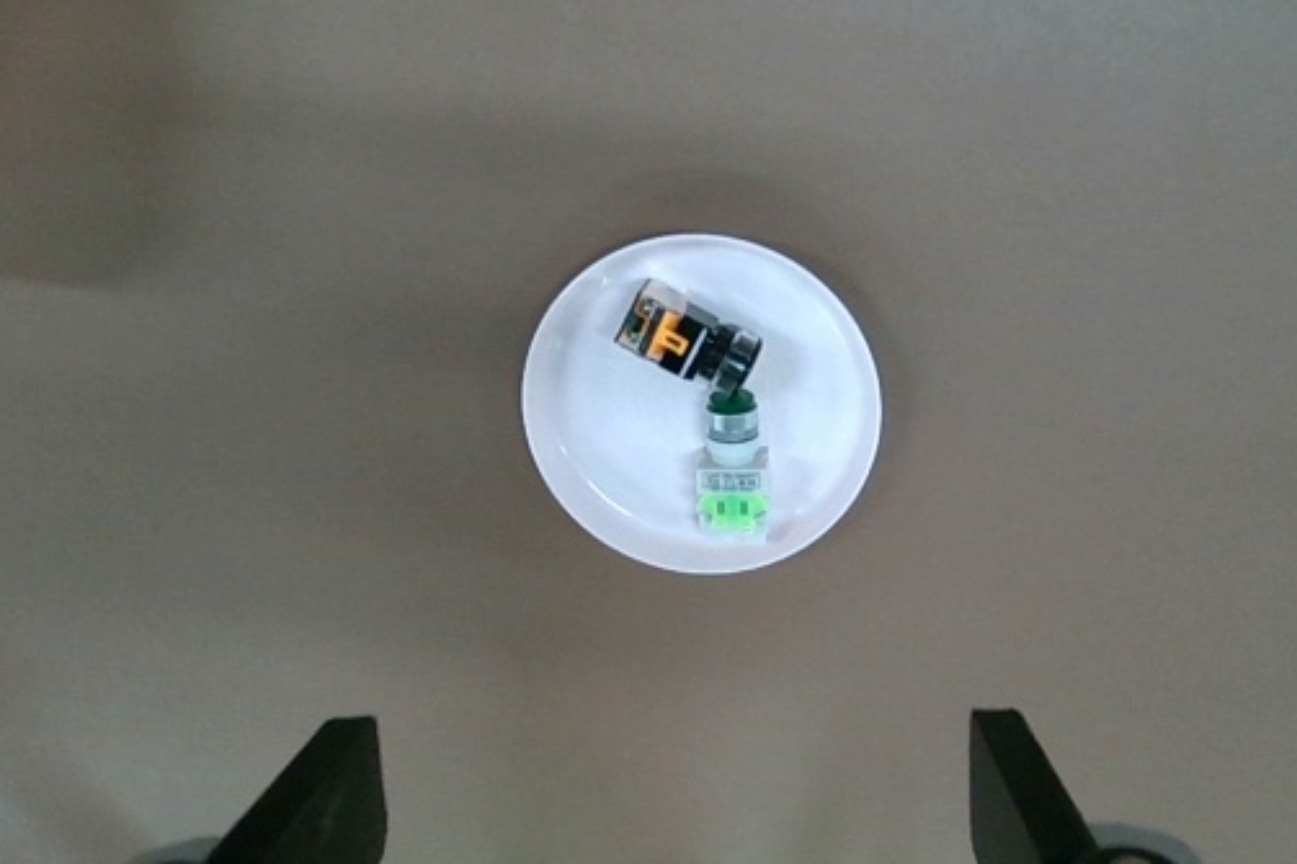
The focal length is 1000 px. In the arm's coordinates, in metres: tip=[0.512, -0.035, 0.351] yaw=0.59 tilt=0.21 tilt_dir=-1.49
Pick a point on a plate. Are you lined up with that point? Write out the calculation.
Plate: pixel (617, 426)
Spot straight below the gripper: (783, 282)
Offset right in the picture ≈ -0.088 m
Offset up in the picture ≈ -0.079 m
Picture right, in the arm's axes = (cos(yaw), sin(yaw)) = (cos(0.59), sin(0.59)) = (0.831, 0.556)
Picture up, in the arm's axes = (-sin(yaw), cos(yaw)) = (-0.556, 0.831)
Move = offset right × picture right + offset up × picture up = -0.088 × (0.831, 0.556) + (-0.079) × (-0.556, 0.831) = (-0.029, -0.115) m
Goal = tip + move = (0.512, -0.035) + (-0.029, -0.115) = (0.483, -0.150) m
Length of the move = √((-0.029)² + (-0.115)²) = 0.119 m
Lined up (within 0.02 m)? 0.119 ≥ 0.02, so no
